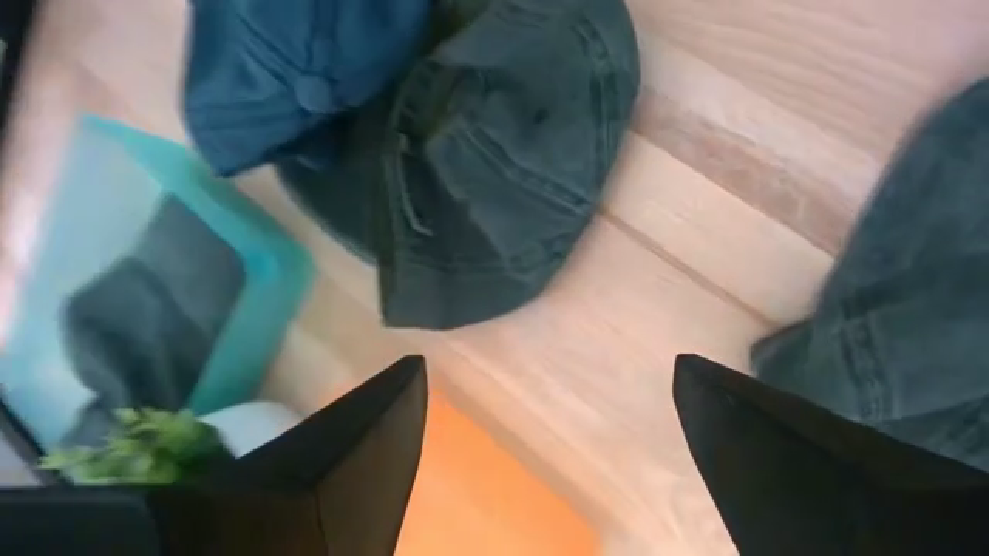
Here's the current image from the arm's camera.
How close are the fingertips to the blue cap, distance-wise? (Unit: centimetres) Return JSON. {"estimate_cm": 20.3}
